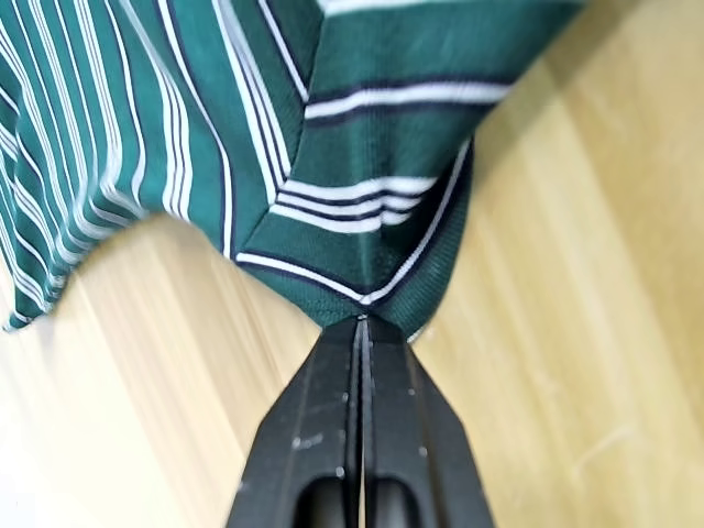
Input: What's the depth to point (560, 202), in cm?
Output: approx. 8.5 cm
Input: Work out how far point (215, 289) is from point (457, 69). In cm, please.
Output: approx. 12.8 cm
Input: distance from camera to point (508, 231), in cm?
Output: approx. 9.2 cm
